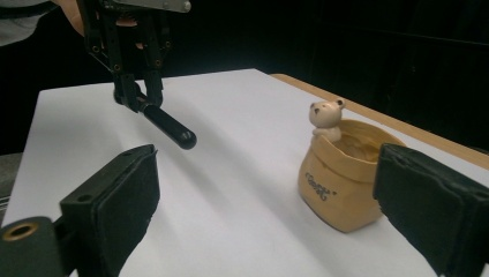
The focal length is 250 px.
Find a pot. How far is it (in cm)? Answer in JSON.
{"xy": [339, 185], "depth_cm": 20.3}
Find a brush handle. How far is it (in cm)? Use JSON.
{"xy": [170, 130], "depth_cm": 21.2}
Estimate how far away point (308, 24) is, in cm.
143.1
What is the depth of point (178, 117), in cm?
41.5
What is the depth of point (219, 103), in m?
0.475
